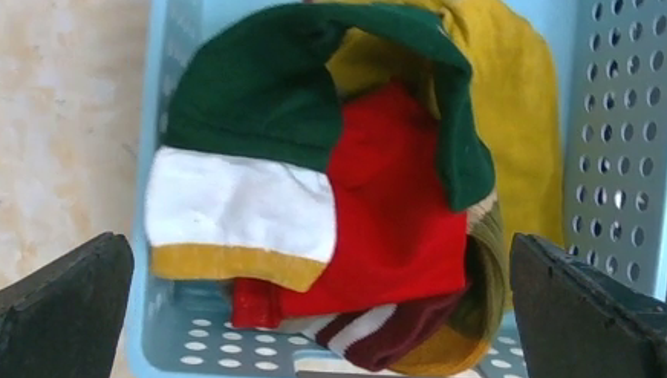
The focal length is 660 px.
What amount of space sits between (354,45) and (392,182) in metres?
0.067

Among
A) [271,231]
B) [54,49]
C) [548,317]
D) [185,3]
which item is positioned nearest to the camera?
[548,317]

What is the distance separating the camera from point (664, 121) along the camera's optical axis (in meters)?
0.273

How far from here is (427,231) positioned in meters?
0.268

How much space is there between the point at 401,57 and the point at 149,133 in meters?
0.112

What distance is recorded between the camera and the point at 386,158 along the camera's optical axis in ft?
0.887

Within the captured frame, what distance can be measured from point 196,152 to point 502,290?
0.139 m

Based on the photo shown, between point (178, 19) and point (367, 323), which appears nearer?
point (178, 19)

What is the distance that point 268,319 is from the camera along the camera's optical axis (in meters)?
0.287

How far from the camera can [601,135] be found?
316mm

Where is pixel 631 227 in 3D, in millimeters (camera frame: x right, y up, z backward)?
(128, -16, -288)

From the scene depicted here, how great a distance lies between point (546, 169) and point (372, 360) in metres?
0.139

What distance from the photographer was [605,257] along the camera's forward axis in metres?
0.303

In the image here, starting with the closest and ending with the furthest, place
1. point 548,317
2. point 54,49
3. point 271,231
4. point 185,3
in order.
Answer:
point 548,317 → point 271,231 → point 185,3 → point 54,49

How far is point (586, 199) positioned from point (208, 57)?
19.6 cm

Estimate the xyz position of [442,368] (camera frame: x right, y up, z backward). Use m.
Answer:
(0.044, -0.073, -0.272)

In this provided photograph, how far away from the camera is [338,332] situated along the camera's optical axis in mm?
287

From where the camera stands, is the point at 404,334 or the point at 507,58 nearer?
the point at 404,334

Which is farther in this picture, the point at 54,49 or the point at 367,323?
the point at 54,49

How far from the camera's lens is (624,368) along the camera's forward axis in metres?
0.095

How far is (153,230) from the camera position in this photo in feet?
0.783

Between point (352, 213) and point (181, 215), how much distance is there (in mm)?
70

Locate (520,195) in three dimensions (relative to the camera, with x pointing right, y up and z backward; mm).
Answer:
(94, -3, -336)
